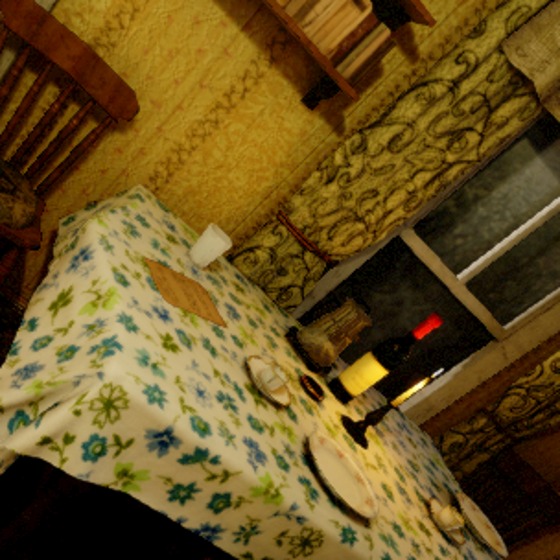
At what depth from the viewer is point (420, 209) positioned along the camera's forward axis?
2741 mm

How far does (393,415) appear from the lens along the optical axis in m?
2.86

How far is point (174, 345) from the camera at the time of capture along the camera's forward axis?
153cm

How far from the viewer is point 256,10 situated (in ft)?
7.54

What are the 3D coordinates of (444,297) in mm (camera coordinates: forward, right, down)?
(3045, 755, 111)

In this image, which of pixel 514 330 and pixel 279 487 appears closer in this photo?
pixel 279 487

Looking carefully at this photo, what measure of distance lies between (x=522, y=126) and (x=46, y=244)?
1.93m

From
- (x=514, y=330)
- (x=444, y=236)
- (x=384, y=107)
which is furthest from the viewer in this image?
(x=514, y=330)

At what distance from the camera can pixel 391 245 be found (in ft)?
9.44

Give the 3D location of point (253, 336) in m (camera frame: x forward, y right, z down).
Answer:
(2.09, -0.10, 0.21)

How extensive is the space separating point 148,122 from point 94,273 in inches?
40.6

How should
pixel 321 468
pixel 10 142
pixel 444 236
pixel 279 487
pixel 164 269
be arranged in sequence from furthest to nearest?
pixel 444 236, pixel 10 142, pixel 164 269, pixel 321 468, pixel 279 487

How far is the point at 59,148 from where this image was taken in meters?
2.36

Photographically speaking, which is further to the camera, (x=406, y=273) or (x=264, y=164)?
(x=406, y=273)

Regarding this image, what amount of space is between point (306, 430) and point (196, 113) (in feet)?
4.32

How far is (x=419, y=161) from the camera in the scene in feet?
8.17

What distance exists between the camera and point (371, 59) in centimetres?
221

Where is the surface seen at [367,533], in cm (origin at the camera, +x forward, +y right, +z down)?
(165, 24, 72)

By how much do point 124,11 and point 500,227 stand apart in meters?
1.83

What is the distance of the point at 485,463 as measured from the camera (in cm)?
333

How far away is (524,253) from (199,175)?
1.54 meters

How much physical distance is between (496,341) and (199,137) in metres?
1.80
